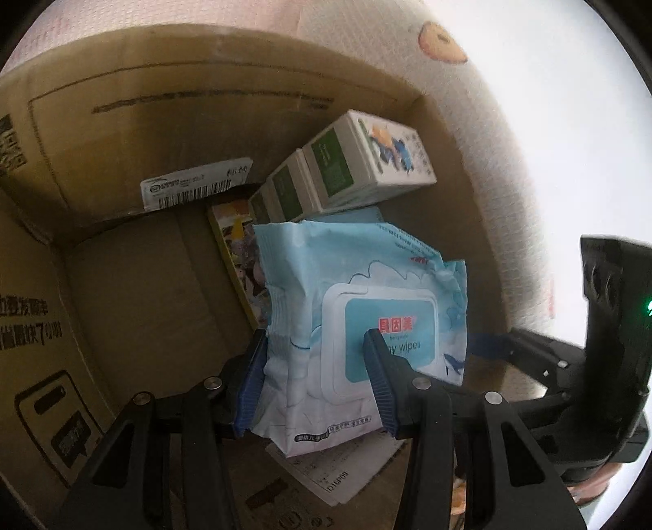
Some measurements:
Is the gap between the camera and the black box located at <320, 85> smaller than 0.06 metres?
Black box not visible

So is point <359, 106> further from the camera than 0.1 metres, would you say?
Yes

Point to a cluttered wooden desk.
Not in frame

